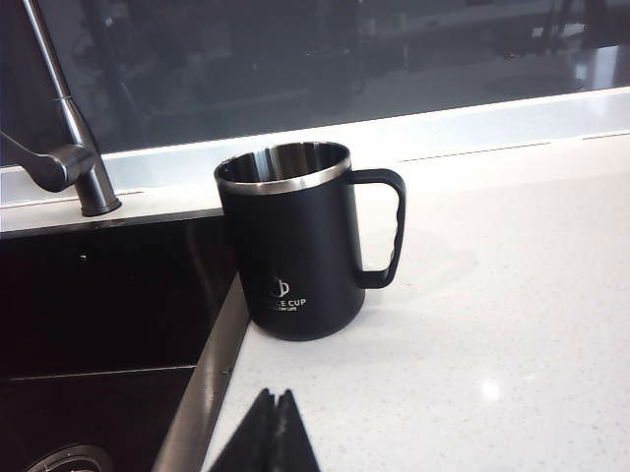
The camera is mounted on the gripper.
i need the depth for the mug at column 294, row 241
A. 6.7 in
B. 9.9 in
B. 9.9 in
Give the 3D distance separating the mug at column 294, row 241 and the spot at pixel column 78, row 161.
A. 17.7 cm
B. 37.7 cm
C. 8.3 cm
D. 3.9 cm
B. 37.7 cm
